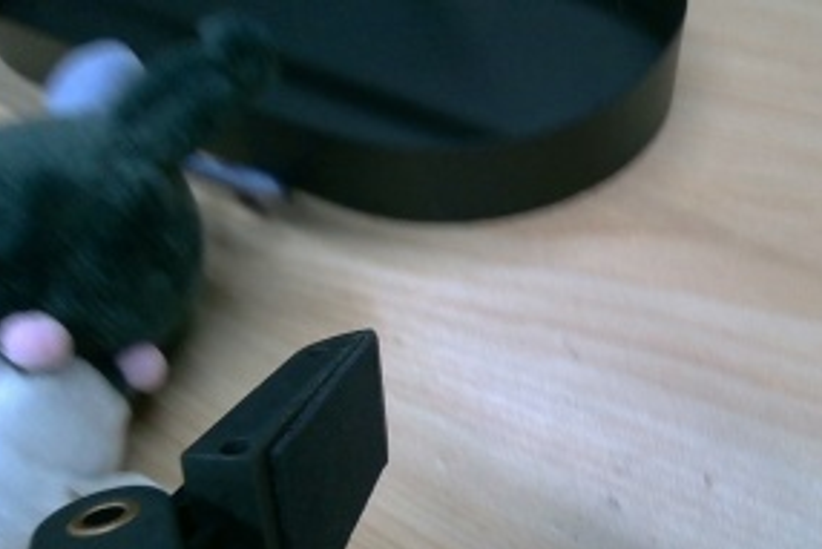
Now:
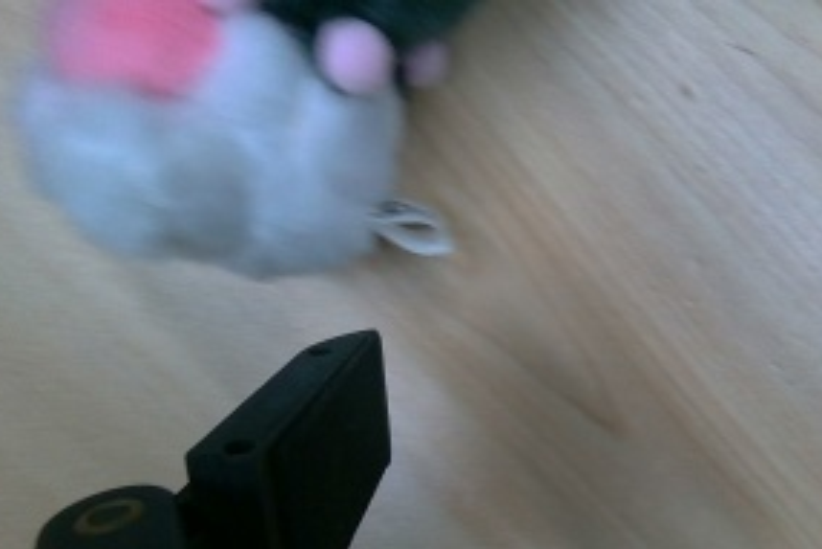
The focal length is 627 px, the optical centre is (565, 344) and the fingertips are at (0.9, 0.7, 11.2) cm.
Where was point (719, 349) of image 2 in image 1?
[487, 529]
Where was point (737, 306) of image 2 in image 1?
[491, 483]
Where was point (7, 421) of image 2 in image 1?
out of view
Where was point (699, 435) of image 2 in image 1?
out of view
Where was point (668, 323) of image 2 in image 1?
[426, 522]
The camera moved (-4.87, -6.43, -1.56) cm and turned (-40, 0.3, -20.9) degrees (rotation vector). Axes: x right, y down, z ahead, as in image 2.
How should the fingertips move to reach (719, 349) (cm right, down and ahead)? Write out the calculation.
Match in image 1: (487, 529)
Lens distortion: small
With the camera's turn undone = (487, 529) rotated by (40, -0.3, 20.9) degrees = (500, 36)
Shift in y = 36 − 349 = -313 px
Pixels from centre = 36 − 344 = -308 px
Depth = (focal length × move down − pixels from centre × move ahead) ÷ shift = (627 × (-6.43) − (-308) × (-1.56)) ÷ (-313) = (-4031.61 − 480.48) ÷ (-313) = -4512.09 ÷ (-313) = 14.4 cm
Right of the camera = (x − centre x) × depth ÷ focal length = (719 − 565) × 14.4 ÷ 627 = 3.5 cm
Down from the camera = (y − centre y) × depth ÷ focal length = (349 − 344) × 14.4 ÷ 627 = 0.1 cm
From the fingertips = (right, down, depth) − fingertips = (3.5, 0.1, 14.4) − (0.9, 0.7, 11.2) = (2.6, -0.6, 3.2) cm
Between the fingers? no
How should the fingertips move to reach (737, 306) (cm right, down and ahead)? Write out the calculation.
Match in image 1: (491, 483)
Lens distortion: small
With the camera's turn undone = (491, 483) rotated by (40, -0.3, 20.9) degrees = (518, -15)
Shift in y = -15 − 306 = -321 px
Pixels from centre = -15 − 344 = -359 px
Depth = (focal length × move down − pixels from centre × move ahead) ÷ shift = (627 × (-6.43) − (-359) × (-1.56)) ÷ (-321) = (-4031.61 − 560.04) ÷ (-321) = -4591.65 ÷ (-321) = 14.3 cm
Right of the camera = (x − centre x) × depth ÷ focal length = (737 − 565) × 14.3 ÷ 627 = 3.9 cm
Down from the camera = (y − centre y) × depth ÷ focal length = (306 − 344) × 14.3 ÷ 627 = -0.9 cm
From the fingertips = (right, down, depth) − fingertips = (3.9, -0.9, 14.3) − (0.9, 0.7, 11.2) = (3.0, -1.6, 3.1) cm
Between the fingers? no
